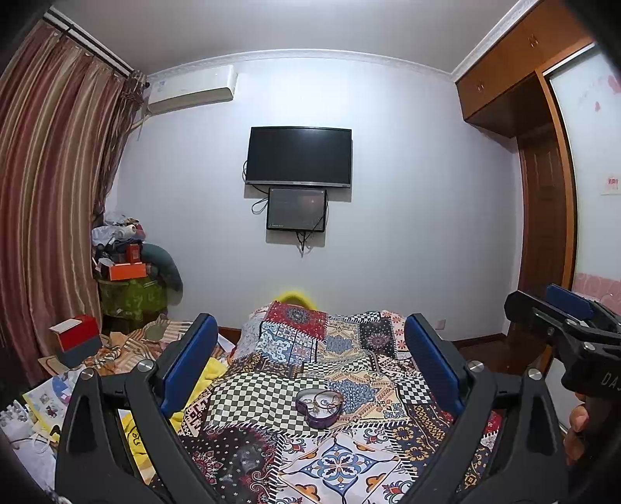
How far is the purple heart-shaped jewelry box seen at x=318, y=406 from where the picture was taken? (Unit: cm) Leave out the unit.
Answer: 41.3
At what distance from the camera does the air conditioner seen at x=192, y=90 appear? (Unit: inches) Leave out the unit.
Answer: 57.2
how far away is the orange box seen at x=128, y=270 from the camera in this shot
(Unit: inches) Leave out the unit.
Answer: 47.9
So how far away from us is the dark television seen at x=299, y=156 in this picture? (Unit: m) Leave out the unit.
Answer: 1.562
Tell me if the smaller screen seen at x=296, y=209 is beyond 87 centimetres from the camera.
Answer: yes
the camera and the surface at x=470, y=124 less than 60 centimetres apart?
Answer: no
